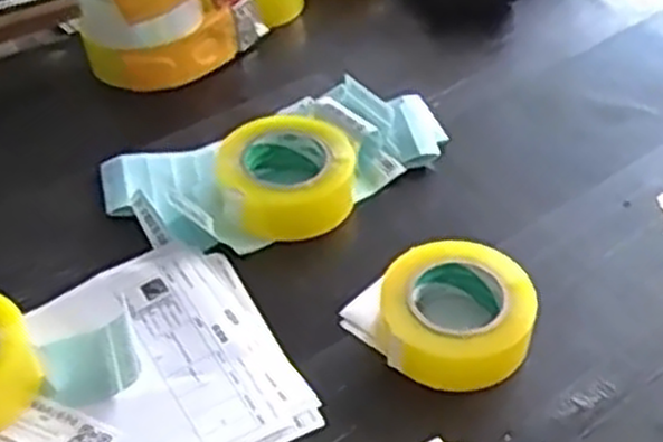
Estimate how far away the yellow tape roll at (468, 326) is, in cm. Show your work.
Endpoints: (379, 313), (538, 313)
True size ≈ 13.3 cm
Size in the image = 538 − 379 = 159 px
Focal length ≈ 880 px
Depth = focal length × true size / size in the image = 880 × 13.3 / 159 = 73.6 cm
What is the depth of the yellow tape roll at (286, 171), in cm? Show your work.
Endpoints: (214, 176), (355, 176)
True size ≈ 13.4 cm
Size in the image = 355 − 214 = 141 px
Depth = focal length × true size / size in the image = 880 × 13.4 / 141 = 83.6 cm
